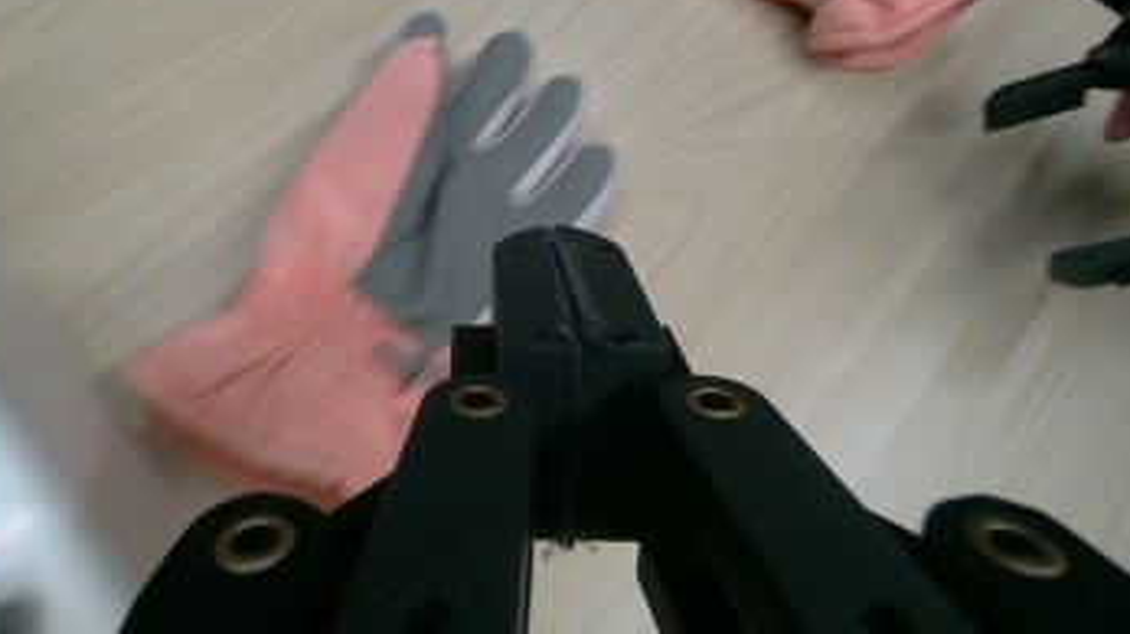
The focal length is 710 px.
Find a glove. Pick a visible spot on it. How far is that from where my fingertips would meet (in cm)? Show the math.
Where the fingertips would meet: at (550, 289), depth ≈ 11.4 cm
Glove: at (279, 387), depth ≈ 24.2 cm
Ahead = object depth − fingertip depth = 24.2 − 11.4 = 12.8 cm
Right of the fingertips ≈ -8.2 cm
Down from the fingertips ≈ 4.2 cm
Straight-line distance = √(ahead² + right² + down²) = √(12.8² + (-8.2)² + 4.2²) = 15.8 cm
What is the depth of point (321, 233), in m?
0.263
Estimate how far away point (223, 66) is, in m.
0.322
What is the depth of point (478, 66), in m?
0.305
